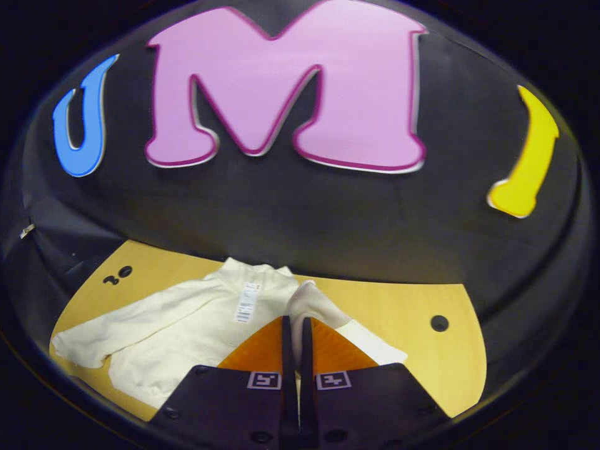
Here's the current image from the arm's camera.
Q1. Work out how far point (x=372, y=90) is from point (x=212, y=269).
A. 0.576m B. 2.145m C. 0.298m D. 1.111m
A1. A

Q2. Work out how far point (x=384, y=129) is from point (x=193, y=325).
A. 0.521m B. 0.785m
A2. A

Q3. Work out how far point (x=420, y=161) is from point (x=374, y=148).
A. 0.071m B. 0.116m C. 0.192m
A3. A

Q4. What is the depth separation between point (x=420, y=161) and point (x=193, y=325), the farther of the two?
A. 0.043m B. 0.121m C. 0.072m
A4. B

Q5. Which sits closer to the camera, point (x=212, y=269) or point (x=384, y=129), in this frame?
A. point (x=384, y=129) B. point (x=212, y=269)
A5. A

